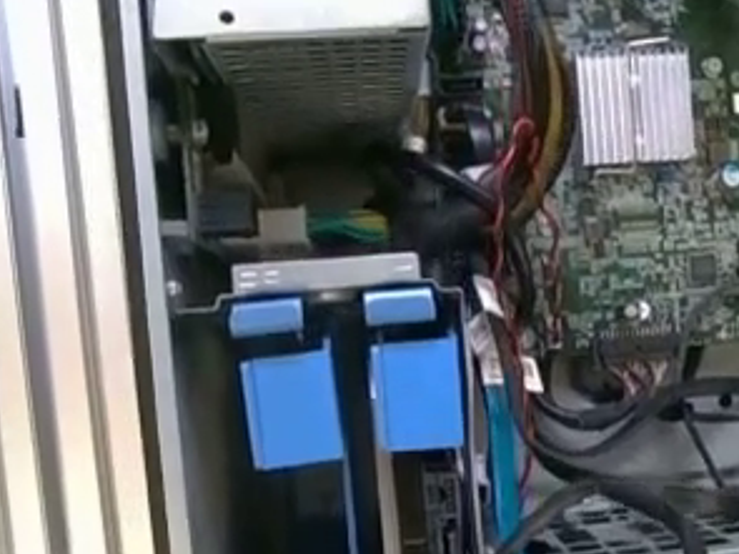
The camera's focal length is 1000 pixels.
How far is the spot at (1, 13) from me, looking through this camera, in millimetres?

392 mm from the camera.

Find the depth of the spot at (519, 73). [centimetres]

It's 31.3 cm away.

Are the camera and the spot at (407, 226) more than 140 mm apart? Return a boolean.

True

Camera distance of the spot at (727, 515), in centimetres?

The camera is 31.7 cm from the spot at (727, 515).

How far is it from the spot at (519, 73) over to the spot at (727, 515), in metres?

That's roughly 0.160 m.

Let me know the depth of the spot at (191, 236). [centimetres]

Looks like 25.1 cm.

